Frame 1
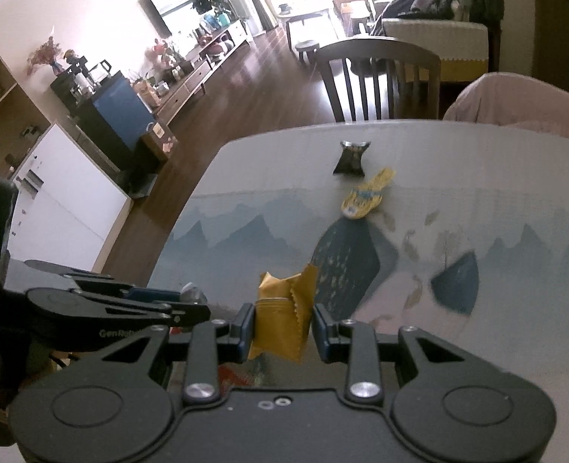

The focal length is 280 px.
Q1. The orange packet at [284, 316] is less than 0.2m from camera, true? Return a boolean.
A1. true

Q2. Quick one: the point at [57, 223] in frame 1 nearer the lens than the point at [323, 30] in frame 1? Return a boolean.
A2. true

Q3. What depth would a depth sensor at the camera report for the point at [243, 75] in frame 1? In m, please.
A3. 2.91

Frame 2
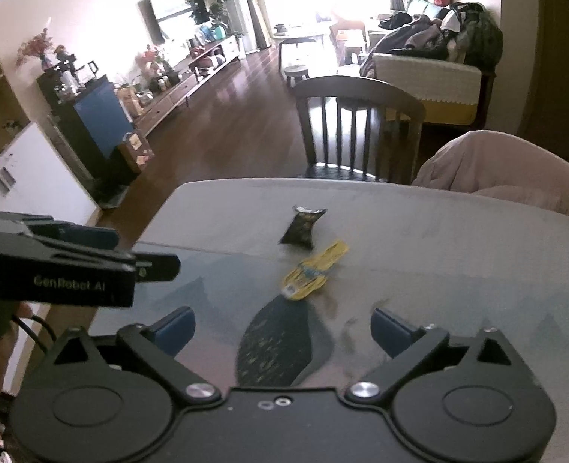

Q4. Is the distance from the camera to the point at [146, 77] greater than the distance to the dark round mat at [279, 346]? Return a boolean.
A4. true

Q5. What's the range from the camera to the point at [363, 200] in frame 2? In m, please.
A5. 0.49

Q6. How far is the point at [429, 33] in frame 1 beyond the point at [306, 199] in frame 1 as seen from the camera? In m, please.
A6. 0.75

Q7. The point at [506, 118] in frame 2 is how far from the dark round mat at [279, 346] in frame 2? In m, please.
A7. 2.18

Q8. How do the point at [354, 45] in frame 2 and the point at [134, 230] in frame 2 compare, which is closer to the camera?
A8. point at [134, 230] in frame 2

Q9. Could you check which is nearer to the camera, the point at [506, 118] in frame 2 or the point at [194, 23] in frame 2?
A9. point at [506, 118] in frame 2

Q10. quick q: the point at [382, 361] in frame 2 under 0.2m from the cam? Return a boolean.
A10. false

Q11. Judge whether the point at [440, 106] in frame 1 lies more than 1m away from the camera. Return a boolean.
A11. true

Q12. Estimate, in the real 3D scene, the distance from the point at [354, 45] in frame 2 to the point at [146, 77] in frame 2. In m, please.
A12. 2.57

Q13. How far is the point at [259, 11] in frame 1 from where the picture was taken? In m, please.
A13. 3.49

